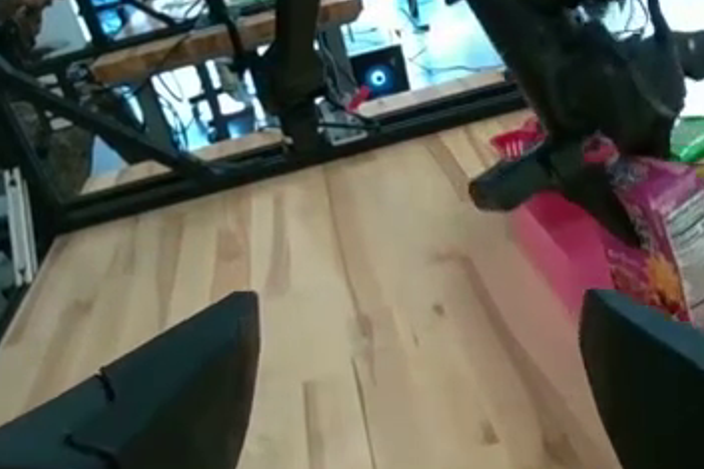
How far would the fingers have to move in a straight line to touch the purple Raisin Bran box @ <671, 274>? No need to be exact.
My estimate: 36 cm.
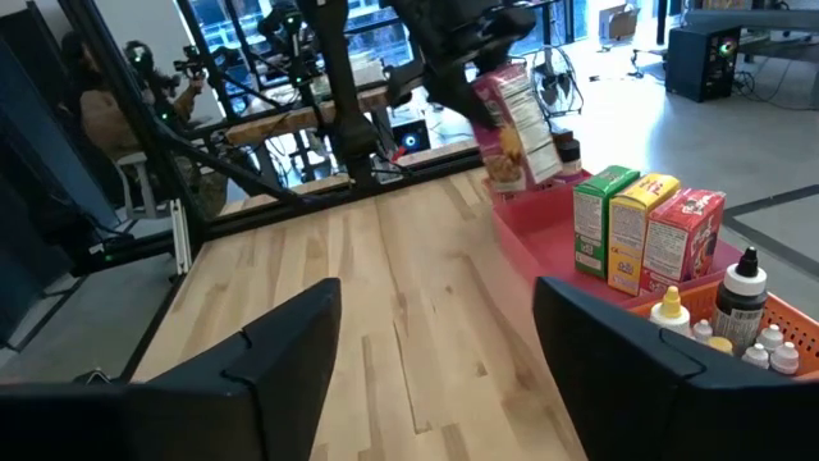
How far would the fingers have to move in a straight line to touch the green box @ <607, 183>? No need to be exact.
My estimate: 43 cm.
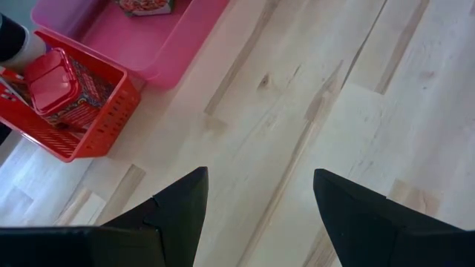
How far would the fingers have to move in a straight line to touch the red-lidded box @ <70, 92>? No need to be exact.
My estimate: 22 cm.
